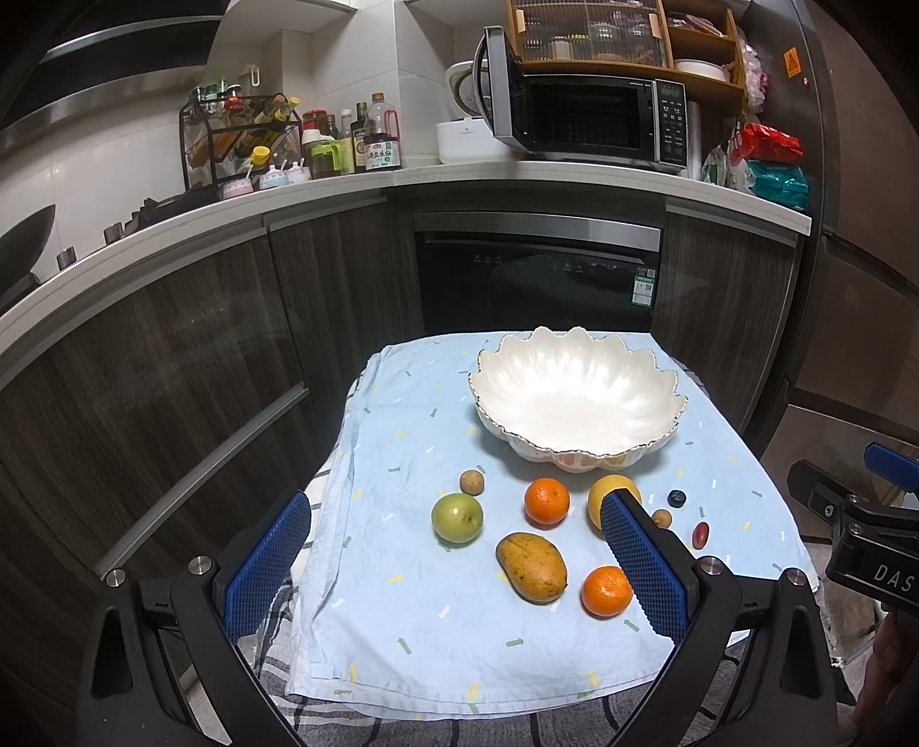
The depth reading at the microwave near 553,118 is 69.6 centimetres.
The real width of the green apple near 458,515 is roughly 4.8 centimetres.
